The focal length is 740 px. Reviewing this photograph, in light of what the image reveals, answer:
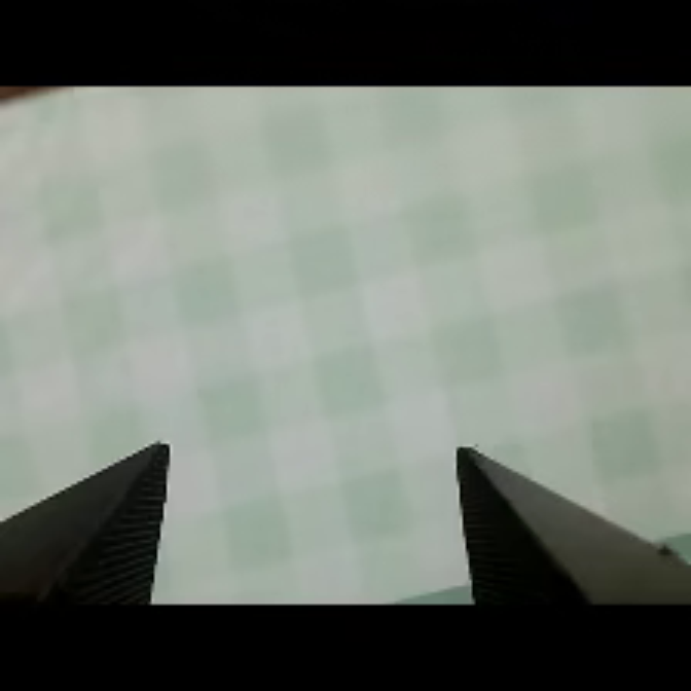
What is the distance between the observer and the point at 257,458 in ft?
1.588

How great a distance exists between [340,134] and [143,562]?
428 mm

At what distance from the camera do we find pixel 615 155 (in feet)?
1.573

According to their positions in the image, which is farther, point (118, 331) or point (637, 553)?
point (118, 331)

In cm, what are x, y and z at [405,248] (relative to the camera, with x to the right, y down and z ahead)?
(5.5, -7.2, 48.8)

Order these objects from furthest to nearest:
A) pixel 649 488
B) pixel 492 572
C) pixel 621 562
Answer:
pixel 649 488, pixel 492 572, pixel 621 562

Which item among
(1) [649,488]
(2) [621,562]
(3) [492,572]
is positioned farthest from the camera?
(1) [649,488]

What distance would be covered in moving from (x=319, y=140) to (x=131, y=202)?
0.135 m

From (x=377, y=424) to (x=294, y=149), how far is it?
0.631ft

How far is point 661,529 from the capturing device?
0.461m

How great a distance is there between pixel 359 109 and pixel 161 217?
5.97 inches

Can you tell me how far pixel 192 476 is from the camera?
19.15 inches

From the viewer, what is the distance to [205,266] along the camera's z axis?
499mm

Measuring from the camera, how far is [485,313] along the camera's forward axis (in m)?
0.480

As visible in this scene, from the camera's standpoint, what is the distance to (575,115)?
48.3 cm

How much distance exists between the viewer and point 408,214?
48.9 cm

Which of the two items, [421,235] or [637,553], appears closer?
[637,553]

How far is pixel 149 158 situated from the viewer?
0.508m

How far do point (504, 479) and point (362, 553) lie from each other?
1.260ft

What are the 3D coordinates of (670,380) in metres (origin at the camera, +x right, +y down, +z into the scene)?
(0.220, 0.015, 0.467)

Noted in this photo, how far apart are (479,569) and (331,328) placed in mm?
380

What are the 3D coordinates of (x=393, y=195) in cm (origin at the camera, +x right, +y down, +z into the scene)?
(4.7, -10.7, 49.1)
